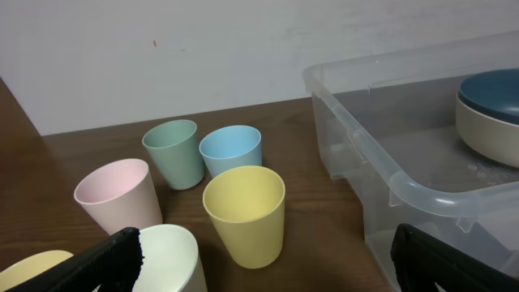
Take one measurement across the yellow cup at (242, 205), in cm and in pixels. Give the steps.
Real size ≈ 9.9 cm
Endpoints: (241, 265), (244, 166)
Size in the image = √((244 − 241)² + (265 − 166)²) = 99 px
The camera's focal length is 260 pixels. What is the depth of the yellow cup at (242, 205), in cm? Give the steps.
Depth = focal length × real size ÷ size in the image = 260 × 9.9 ÷ 99 = 26.0 cm
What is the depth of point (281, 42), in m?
0.53
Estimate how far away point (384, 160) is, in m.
0.18
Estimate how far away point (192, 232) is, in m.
0.32
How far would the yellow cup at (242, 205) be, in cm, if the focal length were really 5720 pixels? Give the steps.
Depth = focal length × real size ÷ size in the image = 5720 × 9.9 ÷ 99 = 572.0 cm
